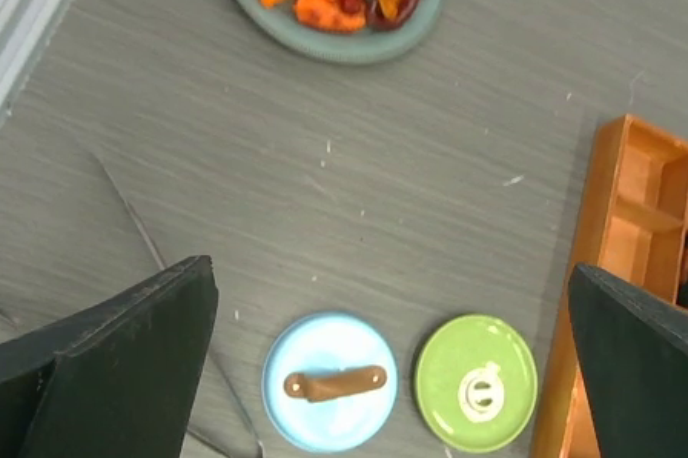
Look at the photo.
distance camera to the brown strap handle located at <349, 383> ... 0.466 m.
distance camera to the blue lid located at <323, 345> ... 0.478 m.
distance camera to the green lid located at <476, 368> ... 0.528 m.
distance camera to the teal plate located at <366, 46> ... 0.556 m.
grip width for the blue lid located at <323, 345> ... 0.106 m.
